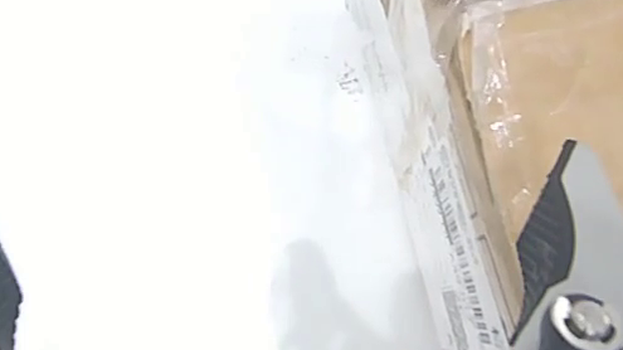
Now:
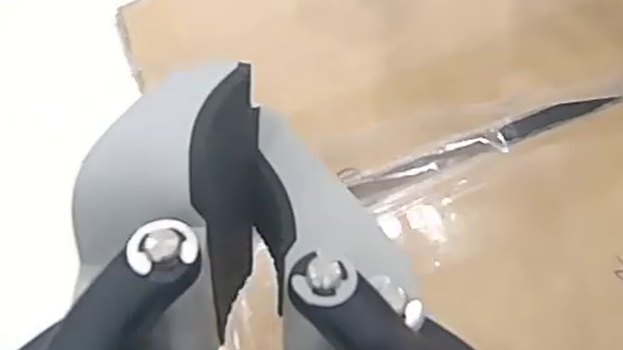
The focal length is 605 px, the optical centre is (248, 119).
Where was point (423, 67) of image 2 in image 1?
out of view
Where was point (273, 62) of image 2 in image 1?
out of view
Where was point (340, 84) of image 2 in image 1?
out of view
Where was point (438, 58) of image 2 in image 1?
out of view
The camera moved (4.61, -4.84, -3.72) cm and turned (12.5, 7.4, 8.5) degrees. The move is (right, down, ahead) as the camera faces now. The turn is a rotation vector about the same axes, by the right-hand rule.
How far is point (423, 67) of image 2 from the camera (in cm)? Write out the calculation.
Match in image 1: out of view, so can't triangulate
Estimated depth ≈ 24.3 cm
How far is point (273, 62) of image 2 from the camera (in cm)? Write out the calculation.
Match in image 1: out of view, so can't triangulate
Estimated depth ≈ 25.1 cm
